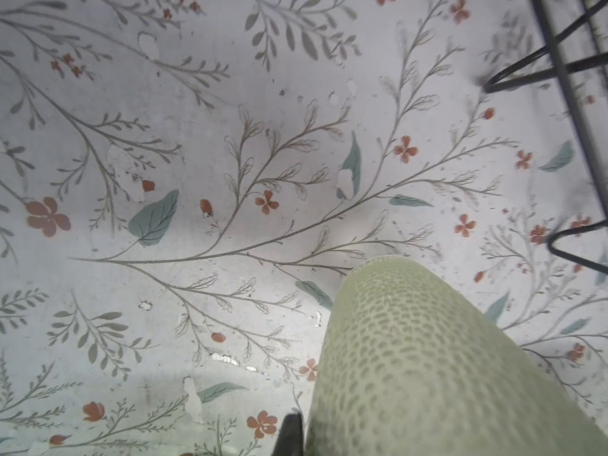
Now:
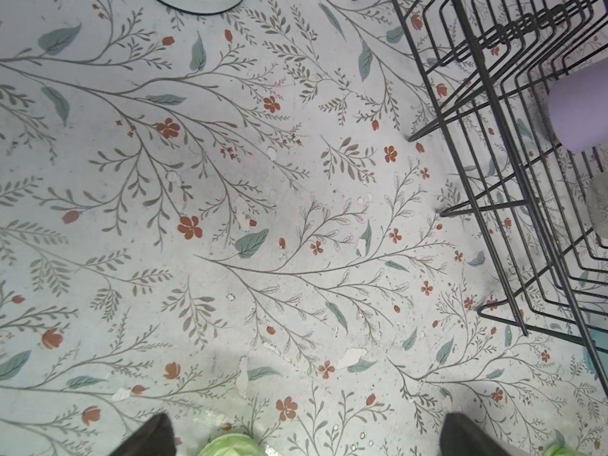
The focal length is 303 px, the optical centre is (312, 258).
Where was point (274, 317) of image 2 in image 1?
[218, 319]
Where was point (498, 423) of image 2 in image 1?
[573, 386]
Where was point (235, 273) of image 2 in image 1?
[142, 270]
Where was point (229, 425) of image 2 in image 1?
[188, 454]
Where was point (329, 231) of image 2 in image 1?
[285, 169]
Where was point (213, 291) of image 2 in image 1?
[116, 303]
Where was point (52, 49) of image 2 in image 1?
out of view
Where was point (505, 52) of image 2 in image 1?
out of view
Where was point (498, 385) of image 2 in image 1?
[578, 339]
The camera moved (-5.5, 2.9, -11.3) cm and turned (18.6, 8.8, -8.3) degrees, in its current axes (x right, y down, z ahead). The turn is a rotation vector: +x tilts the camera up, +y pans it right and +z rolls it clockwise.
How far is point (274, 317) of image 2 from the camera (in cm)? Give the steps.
Same point in image 1: (218, 319)
Lens distortion: small
Corrected for the turn = (218, 319) rotated by (-18.6, -8.8, 8.3) degrees = (130, 419)
Parallax in x = 130 − 274 = -144 px
Pixels from centre = 130 − 312 = -182 px
Depth = (focal length × move right − pixels from centre × move ahead) / parallax = (303 × (-5.5) − (-182) × (-11.3)) / (-144) = (-1666.5 − 2056.6) / (-144) = -3723.1 / (-144) = 25.9 cm
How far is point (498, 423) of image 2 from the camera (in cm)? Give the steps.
Same point in image 1: (573, 386)
Lens distortion: small, but non-square pixels can throw off triangulation
Depth by eye ≈ 33.8 cm
